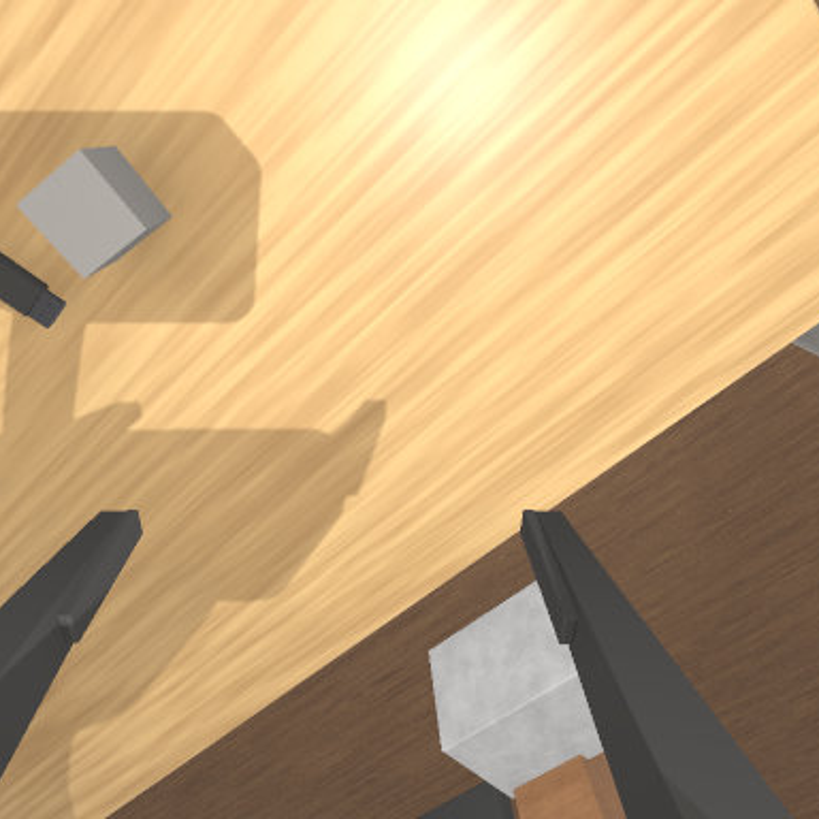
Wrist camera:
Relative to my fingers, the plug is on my left.
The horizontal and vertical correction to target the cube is 8.7 cm to the left and 4.8 cm up.
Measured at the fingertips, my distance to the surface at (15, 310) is 19.1 cm.
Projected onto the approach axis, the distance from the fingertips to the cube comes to 10.8 cm.
